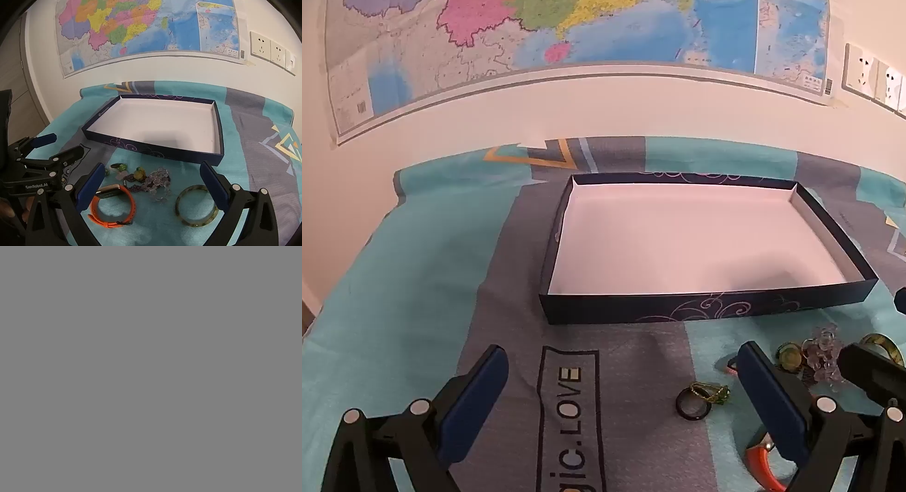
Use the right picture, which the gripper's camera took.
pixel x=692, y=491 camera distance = 10cm
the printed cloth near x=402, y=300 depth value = 22cm
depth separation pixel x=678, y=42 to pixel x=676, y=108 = 6cm
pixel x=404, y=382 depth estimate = 16cm
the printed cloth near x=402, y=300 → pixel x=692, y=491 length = 28cm
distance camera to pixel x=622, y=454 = 13cm
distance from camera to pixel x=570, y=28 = 30cm
